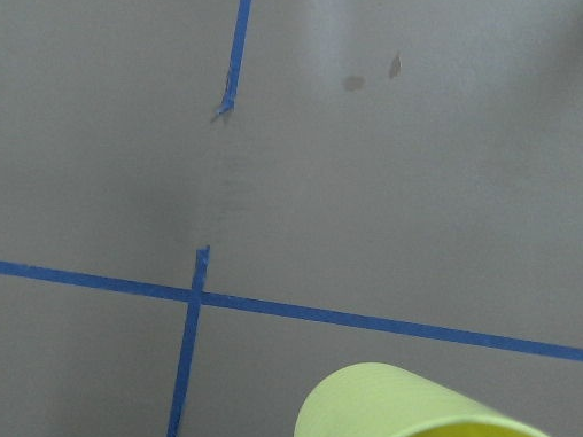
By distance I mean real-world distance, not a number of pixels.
Between the spot at pixel (448, 137) and the spot at pixel (315, 195), the distance is 5.1 in.
The distance between the lens and the spot at pixel (449, 133) is 18.5 in.
The picture puts the spot at pixel (482, 86) at a depth of 19.0 in.
The spot at pixel (582, 127) and the spot at pixel (449, 133) are 4.8 in apart.
Of the spot at pixel (277, 406) and the spot at pixel (448, 137), nearest the camera position is the spot at pixel (277, 406).
The distance from the camera to the spot at pixel (582, 127) is 19.1 in.
